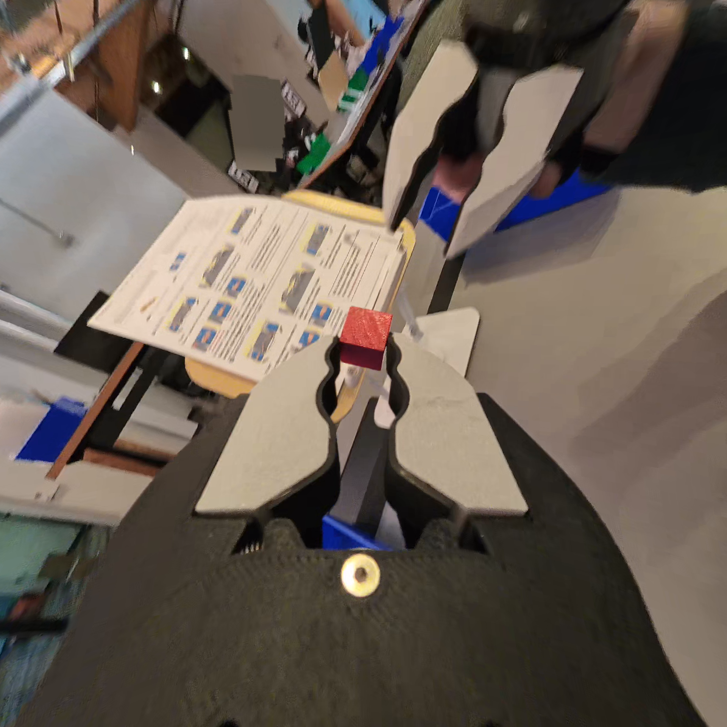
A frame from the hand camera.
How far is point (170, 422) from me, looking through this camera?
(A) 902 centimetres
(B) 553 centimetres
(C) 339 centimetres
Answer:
C
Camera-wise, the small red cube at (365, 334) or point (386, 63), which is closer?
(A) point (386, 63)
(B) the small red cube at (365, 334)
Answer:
B
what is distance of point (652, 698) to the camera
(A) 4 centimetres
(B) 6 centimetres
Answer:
A
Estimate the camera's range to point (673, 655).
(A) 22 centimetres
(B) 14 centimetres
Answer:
A
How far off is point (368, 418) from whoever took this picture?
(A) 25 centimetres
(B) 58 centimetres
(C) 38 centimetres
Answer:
B
